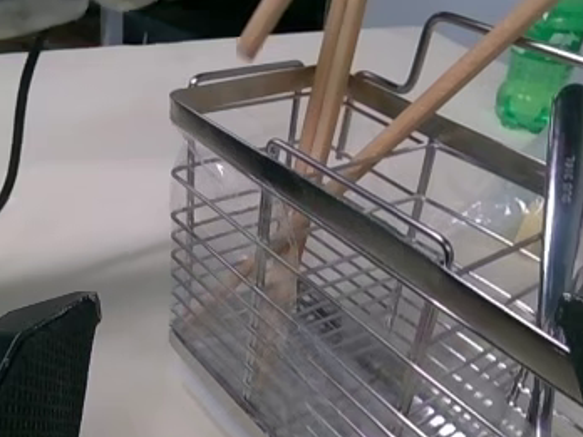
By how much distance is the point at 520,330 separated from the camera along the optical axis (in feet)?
0.478

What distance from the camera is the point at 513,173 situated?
224mm

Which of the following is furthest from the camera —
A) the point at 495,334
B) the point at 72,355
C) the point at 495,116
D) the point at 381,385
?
the point at 495,116

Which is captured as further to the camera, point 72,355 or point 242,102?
point 242,102

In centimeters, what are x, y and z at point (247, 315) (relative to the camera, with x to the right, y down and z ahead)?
(-1.7, 3.8, 25.5)

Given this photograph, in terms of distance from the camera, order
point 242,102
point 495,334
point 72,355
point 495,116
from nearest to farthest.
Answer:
point 72,355 < point 495,334 < point 242,102 < point 495,116

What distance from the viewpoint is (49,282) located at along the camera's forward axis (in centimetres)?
36.2

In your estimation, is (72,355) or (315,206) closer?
(72,355)

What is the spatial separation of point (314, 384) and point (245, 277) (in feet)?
0.153

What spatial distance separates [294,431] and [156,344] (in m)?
0.113

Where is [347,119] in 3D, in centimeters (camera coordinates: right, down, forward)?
(2.3, -4.1, 28.6)

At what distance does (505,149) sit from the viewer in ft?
0.723

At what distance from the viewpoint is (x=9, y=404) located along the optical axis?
0.065 meters

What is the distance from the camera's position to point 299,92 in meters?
0.283

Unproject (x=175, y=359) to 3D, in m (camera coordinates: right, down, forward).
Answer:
(-0.059, 0.071, 0.327)

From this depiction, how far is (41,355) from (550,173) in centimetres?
17.2

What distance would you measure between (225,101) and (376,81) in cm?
6.2

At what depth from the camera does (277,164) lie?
0.200m

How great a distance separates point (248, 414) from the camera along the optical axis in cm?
26.9

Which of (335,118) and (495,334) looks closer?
(495,334)

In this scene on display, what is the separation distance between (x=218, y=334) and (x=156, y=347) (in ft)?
0.239

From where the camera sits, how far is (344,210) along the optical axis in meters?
0.182

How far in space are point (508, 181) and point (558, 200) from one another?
0.023m
